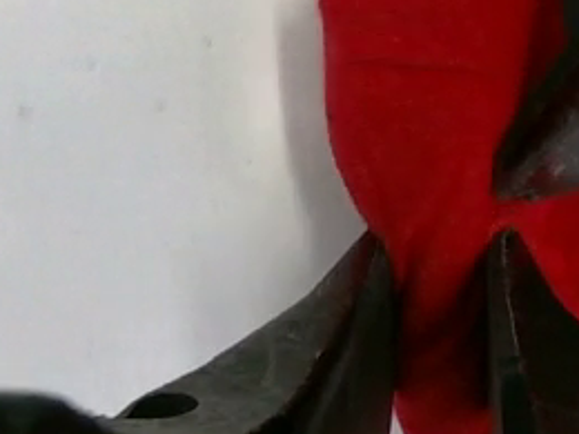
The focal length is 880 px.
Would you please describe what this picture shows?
A close-up view shows dark gripper fingers around a piece of bright red fabric, with a plain whitish surface to the left.
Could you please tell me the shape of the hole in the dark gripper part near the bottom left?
It looks like an oval.
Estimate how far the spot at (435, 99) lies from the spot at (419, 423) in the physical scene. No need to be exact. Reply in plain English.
I get 0.05 meters.
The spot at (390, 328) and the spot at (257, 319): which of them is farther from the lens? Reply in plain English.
That would be the spot at (257, 319).
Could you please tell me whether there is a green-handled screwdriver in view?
No, there is no green-handled screwdriver in view.
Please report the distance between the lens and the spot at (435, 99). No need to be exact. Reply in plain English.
I'd say 0.12 meters.
